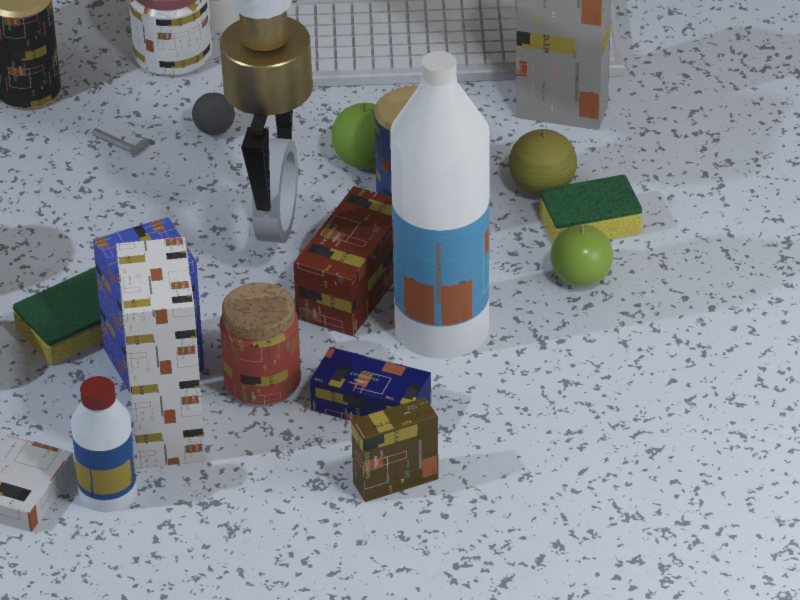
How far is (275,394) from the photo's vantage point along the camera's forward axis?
3060mm

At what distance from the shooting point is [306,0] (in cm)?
354.0

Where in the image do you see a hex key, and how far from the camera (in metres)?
(120, 142), 3.353 metres

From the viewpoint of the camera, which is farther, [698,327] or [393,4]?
[393,4]

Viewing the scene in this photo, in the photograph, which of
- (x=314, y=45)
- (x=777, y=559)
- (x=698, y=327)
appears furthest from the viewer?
(x=314, y=45)

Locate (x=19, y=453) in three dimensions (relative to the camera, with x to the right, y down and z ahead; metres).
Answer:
(-0.338, 0.136, 2.994)

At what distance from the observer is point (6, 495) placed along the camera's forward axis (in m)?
2.954

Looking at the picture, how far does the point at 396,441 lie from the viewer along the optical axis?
2.942 meters

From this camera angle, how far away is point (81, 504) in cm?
297.9

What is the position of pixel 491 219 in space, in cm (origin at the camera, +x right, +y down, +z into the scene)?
(8.9, -7.8, 326.5)

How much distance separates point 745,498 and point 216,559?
46.9 centimetres

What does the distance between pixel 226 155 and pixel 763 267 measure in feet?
1.800

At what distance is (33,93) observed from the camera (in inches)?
133.50

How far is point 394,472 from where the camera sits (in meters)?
2.966

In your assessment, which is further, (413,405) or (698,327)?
(698,327)

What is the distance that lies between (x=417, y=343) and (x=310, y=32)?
1.605ft

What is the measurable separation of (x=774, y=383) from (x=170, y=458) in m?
0.556

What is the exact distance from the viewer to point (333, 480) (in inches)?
117.97
